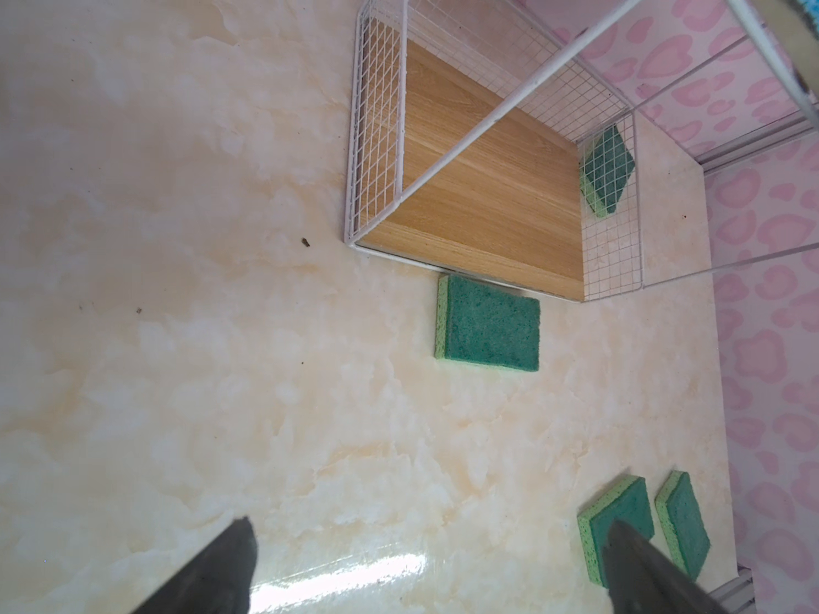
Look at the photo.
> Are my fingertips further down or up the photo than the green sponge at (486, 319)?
Down
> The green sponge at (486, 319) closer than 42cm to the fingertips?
Yes
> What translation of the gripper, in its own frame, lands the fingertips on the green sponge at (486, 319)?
5.2cm to the right / 5.7cm down / 24.1cm forward
